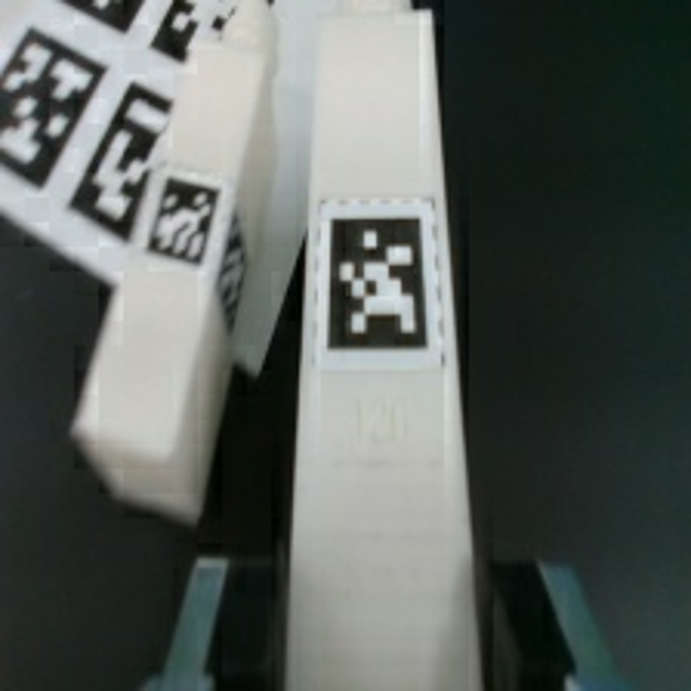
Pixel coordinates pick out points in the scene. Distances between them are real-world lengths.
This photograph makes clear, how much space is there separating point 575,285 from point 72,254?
0.208m

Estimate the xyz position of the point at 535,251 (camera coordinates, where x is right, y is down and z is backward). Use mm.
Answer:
(77, -21, -203)

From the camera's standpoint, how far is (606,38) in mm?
240

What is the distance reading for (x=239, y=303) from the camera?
0.191 meters

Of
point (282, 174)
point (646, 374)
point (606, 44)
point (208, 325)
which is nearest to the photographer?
point (208, 325)

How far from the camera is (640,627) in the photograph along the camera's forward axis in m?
0.160

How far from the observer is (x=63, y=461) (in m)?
0.179

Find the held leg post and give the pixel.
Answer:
[371,340]

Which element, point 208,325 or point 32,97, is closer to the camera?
point 208,325

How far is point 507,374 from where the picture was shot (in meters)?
0.187

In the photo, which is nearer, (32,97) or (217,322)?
(217,322)

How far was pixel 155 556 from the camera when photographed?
169 millimetres

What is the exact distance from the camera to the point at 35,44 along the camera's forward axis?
24.0 centimetres

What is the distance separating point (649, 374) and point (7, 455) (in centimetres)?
24.1

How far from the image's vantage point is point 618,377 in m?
0.186

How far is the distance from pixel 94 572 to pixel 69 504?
0.060 ft

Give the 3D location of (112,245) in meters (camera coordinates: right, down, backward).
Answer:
(-0.100, -0.022, -0.206)

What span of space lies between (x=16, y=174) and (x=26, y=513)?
0.094 metres
